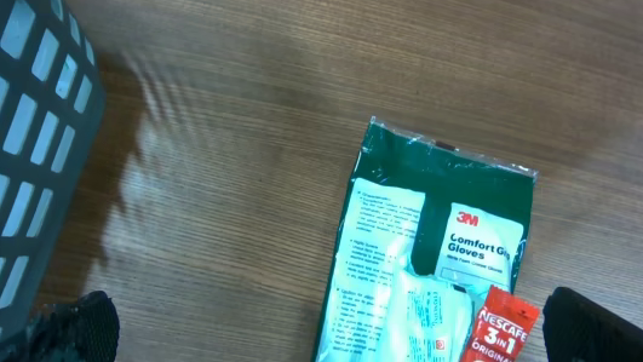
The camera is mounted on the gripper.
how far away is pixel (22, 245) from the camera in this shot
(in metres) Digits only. 0.207
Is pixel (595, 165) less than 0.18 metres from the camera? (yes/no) No
